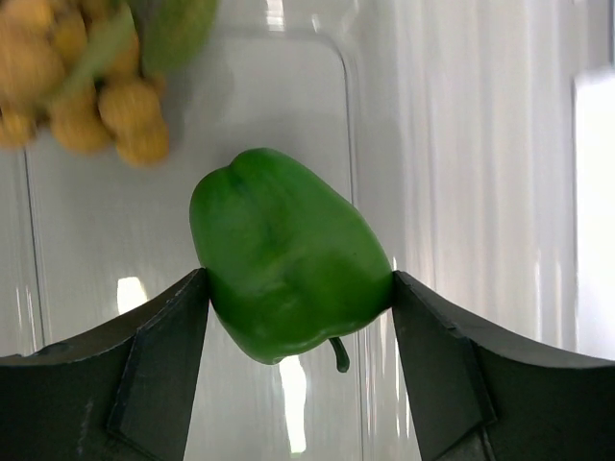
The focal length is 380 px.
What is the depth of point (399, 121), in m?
0.231
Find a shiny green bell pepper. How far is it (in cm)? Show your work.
Pixel: (288, 260)
Edges: (216, 312), (361, 216)
Size in the image = √((361 − 216)² + (312 − 216)²) = 174 px
Actual size ≈ 6.6 cm
Distance from the camera = focal length × actual size ÷ size in the image = 380 × 6.6 ÷ 174 = 14.4 cm
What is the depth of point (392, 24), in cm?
22.7
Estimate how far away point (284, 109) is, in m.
0.216
